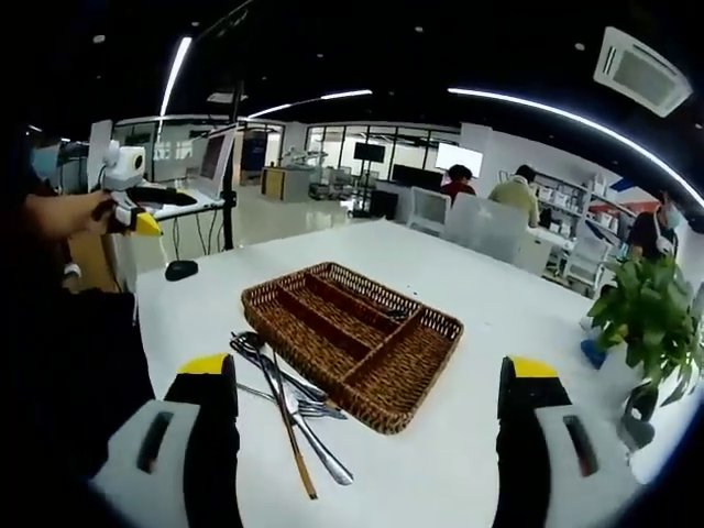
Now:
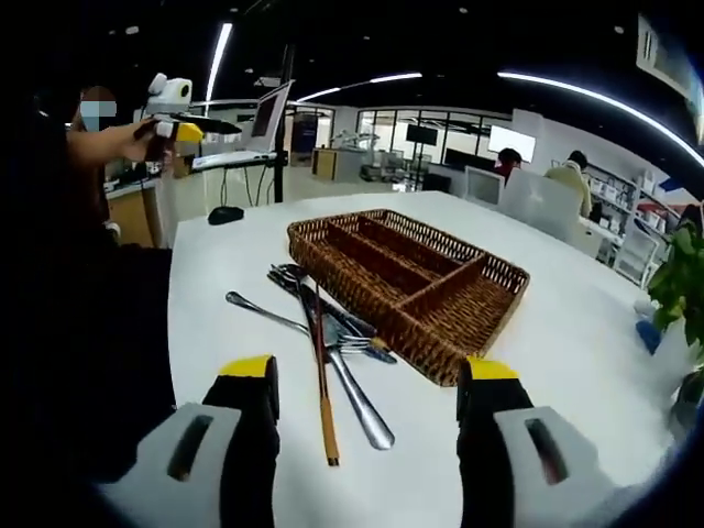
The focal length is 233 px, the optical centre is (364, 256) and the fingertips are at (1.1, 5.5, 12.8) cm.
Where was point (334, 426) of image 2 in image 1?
[308, 472]
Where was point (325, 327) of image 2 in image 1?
[286, 394]
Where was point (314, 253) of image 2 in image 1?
[267, 326]
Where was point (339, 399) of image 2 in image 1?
[307, 452]
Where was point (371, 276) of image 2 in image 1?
[319, 339]
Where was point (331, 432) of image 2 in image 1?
[307, 477]
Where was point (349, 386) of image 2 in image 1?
[313, 442]
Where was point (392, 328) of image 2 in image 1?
[339, 394]
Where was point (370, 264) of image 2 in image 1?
[317, 328]
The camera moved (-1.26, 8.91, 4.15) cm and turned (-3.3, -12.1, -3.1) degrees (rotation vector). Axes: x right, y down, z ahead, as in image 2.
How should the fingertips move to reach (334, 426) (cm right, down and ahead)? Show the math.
Match in image 1: (308, 472)
Lens distortion: too large to triangulate
Estimated depth ≈ 14.4 cm
Right of the camera ≈ -2.3 cm
Down from the camera ≈ 13.2 cm
From the fingertips = (right, down, depth) - fingertips = (-2.3, 13.2, 14.4) - (1.1, 5.5, 12.8) = (-3.4, 7.7, 1.6) cm
Between the fingers? no
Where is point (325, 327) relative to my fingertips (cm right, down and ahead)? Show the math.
Match in image 1: (286, 394)
Lens distortion: too large to triangulate
Estimated depth ≈ 24.9 cm
Right of the camera ≈ -4.4 cm
Down from the camera ≈ 7.9 cm
From the fingertips = (right, down, depth) - fingertips = (-4.4, 7.9, 24.9) - (1.1, 5.5, 12.8) = (-5.5, 2.4, 12.1) cm
Between the fingers? no
